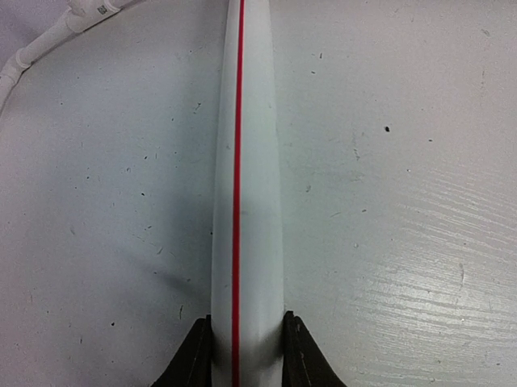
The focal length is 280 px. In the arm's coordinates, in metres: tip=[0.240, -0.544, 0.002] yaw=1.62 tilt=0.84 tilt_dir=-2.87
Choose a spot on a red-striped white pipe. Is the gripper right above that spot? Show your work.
Red-striped white pipe: at (246, 253)
Spot straight below the gripper: (252, 327)
Offset right in the image ≈ -0.001 m
Offset up in the image ≈ 0.028 m
Image right, in the arm's axes = (cos(yaw), sin(yaw)) = (cos(1.62), sin(1.62)) = (-0.049, 0.999)
Image up, in the arm's axes = (-sin(yaw), cos(yaw)) = (-0.999, -0.049)
Move = offset right × image right + offset up × image up = -0.001 × (-0.049, 0.999) + 0.028 × (-0.999, -0.049) = (-0.028, -0.002) m
Target = tip + move = (0.240, -0.544) + (-0.028, -0.002) = (0.212, -0.546) m
Distance to move = √((-0.028)² + (-0.002)²) = 0.028 m
Lined up (within 0.02 m)? 0.028 ≥ 0.02, so no
